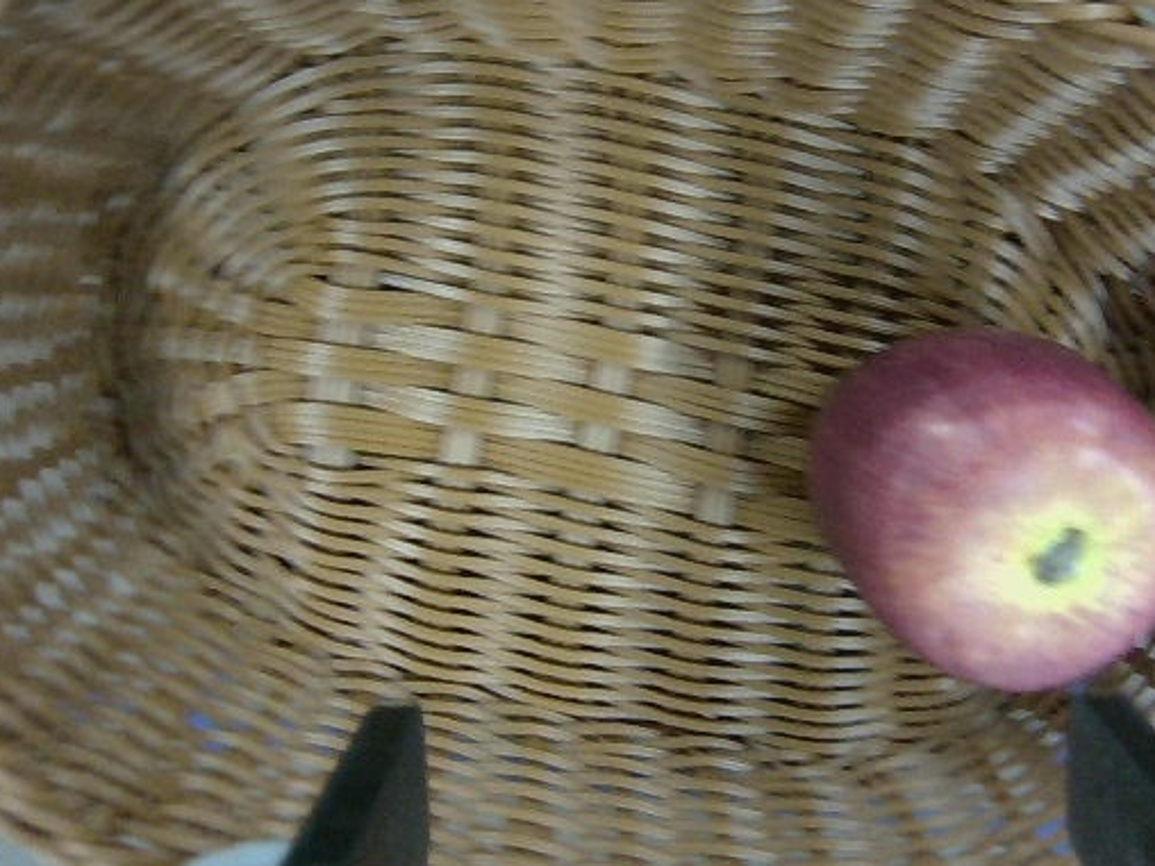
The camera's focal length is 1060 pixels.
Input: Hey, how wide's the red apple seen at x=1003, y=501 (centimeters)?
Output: Just about 7.0cm.
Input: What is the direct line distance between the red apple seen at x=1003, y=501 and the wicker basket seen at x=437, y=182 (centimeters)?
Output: My estimate is 14.9cm.
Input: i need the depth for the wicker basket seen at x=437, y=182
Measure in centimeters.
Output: It's about 25.7cm away.
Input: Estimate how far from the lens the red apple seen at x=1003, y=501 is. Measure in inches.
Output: I'd say 8.3in.
